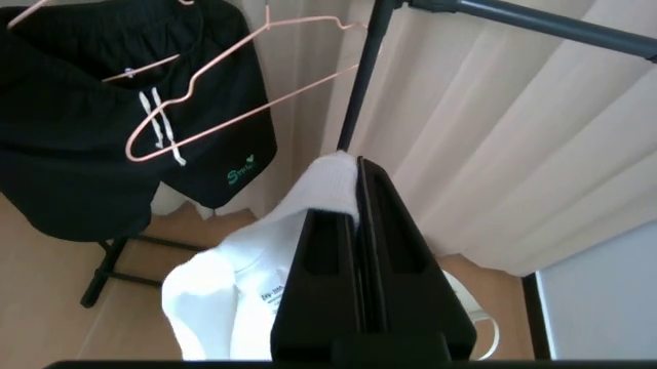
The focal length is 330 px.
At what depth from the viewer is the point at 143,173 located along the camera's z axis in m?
0.66

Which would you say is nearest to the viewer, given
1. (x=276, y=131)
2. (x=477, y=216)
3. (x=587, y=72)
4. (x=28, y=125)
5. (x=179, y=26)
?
(x=28, y=125)

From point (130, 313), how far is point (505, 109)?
1373 mm

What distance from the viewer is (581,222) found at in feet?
3.57

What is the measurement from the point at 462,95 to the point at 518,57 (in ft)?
0.44

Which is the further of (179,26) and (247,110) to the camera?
(247,110)

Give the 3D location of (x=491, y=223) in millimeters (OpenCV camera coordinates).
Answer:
(580, 138, 1179)

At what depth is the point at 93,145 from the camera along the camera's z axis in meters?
0.53

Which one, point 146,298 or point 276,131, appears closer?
point 276,131

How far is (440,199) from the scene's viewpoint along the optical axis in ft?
3.53

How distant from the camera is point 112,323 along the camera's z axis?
46.62 inches

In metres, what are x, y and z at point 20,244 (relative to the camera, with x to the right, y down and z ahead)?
(-1.195, 0.231, 1.277)

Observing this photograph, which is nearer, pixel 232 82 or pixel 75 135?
pixel 75 135

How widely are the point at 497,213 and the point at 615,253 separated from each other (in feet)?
1.37

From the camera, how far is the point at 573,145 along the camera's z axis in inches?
31.77

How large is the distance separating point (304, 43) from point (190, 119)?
30.8 centimetres

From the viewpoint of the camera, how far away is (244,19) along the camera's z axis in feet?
1.96

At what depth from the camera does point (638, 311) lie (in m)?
1.00

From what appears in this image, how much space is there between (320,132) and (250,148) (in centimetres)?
19.6

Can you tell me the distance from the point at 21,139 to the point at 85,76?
12.9 cm

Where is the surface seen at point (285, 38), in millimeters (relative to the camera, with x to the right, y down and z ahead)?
(-92, -326, 737)

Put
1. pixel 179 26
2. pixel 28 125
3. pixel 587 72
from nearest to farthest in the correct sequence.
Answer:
pixel 28 125
pixel 179 26
pixel 587 72

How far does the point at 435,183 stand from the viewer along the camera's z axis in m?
1.04
